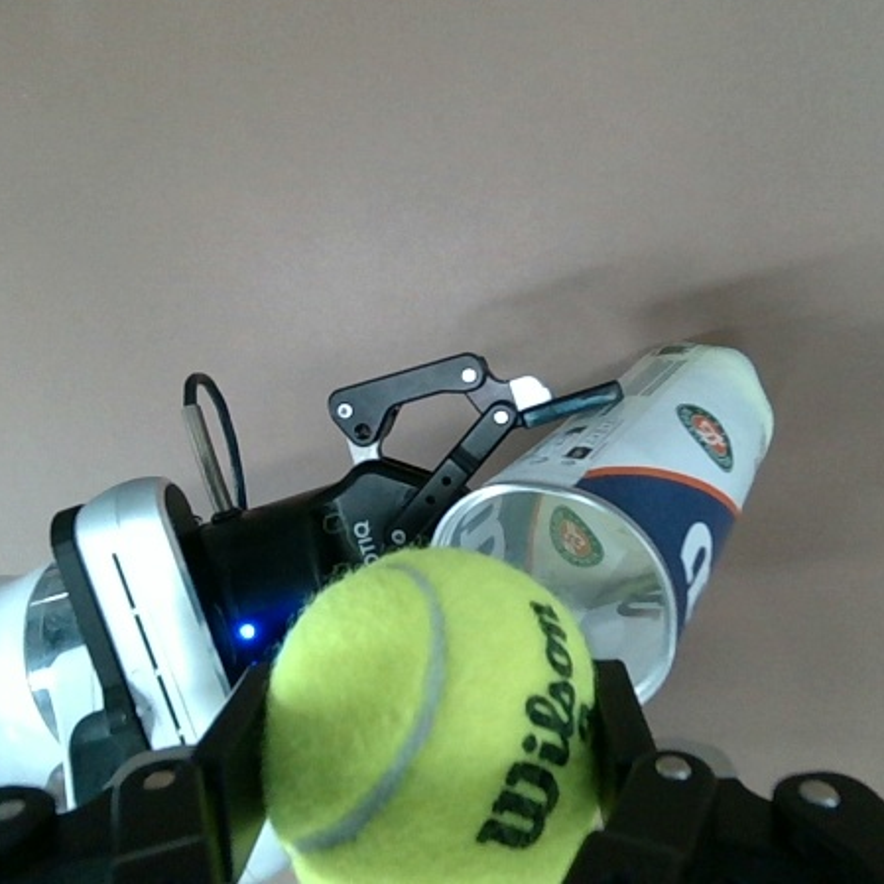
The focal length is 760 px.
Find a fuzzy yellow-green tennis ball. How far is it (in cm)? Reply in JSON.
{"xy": [428, 729], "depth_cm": 12.3}
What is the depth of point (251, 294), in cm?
51.2
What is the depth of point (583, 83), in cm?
37.3
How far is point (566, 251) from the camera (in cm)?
40.3
